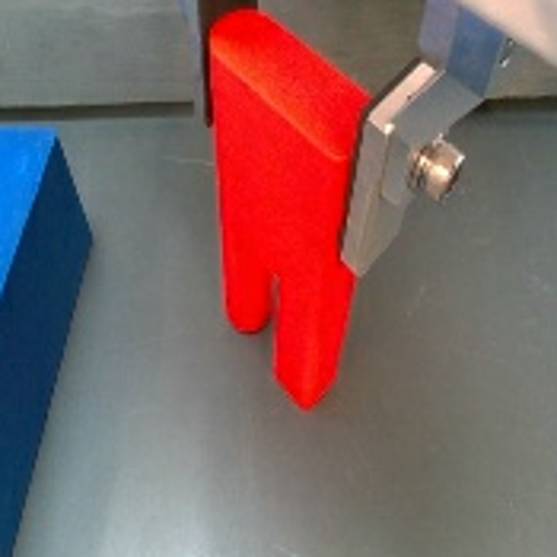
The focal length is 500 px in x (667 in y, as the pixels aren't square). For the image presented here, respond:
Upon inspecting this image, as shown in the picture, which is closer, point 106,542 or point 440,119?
point 440,119

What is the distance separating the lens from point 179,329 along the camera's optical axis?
0.21 metres

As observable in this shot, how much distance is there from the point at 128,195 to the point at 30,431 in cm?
10.0

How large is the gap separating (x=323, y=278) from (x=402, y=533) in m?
0.08

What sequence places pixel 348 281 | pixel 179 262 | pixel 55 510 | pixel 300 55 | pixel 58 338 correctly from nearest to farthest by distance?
1. pixel 300 55
2. pixel 348 281
3. pixel 55 510
4. pixel 58 338
5. pixel 179 262

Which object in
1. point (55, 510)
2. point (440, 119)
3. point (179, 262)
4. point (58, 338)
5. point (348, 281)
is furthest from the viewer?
point (179, 262)

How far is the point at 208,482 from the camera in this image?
0.600ft

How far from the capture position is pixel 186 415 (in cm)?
19.5

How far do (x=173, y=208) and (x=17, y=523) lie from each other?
0.400ft

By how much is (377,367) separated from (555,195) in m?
0.12

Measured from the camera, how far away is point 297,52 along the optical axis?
13.5 centimetres

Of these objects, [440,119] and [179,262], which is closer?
[440,119]

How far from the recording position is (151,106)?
270 mm

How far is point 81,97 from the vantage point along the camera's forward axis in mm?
265

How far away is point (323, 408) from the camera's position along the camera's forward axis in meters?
0.20

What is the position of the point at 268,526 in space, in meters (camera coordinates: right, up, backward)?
(-0.004, -0.065, -0.176)

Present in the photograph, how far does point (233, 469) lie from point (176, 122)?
15.1 cm

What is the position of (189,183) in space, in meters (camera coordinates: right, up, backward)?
(-0.045, 0.036, -0.251)

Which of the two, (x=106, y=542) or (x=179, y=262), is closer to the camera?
(x=106, y=542)

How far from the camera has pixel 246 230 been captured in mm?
166

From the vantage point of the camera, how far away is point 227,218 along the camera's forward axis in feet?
0.56

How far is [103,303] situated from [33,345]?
40 millimetres

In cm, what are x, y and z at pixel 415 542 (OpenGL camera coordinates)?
(4.7, -6.8, -17.4)
